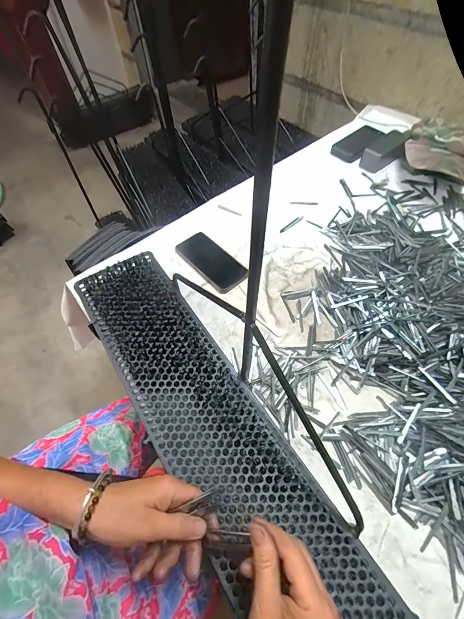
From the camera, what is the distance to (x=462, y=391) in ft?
1.494

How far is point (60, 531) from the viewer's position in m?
0.278

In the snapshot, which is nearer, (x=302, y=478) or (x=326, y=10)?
(x=302, y=478)

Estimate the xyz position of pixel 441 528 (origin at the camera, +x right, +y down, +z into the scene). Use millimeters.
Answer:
(265, 277, 371)

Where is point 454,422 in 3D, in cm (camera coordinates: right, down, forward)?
(32.0, 16.3, 42.3)

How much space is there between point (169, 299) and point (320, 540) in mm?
371

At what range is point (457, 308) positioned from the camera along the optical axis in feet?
1.707

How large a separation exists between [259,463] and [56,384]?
101.2 cm

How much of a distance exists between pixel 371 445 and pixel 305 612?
0.836ft

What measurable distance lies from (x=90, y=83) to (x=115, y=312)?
2156 millimetres

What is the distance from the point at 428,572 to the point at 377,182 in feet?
2.506

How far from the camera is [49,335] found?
47.47 inches

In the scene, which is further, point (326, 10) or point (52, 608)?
point (326, 10)

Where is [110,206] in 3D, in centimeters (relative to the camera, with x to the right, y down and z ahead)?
(-76.0, -64.4, 186.4)

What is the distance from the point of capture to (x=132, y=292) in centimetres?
49.2

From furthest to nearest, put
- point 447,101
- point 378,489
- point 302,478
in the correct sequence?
point 447,101 > point 378,489 > point 302,478

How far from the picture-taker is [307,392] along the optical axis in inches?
18.60

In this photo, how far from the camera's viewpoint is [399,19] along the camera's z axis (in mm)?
855

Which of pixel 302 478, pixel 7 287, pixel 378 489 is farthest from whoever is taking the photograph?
pixel 7 287

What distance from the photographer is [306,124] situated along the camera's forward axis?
1.273 m

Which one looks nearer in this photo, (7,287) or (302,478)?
(302,478)

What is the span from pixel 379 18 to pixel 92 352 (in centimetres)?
144.4

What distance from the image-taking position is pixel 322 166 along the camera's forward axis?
82.2cm
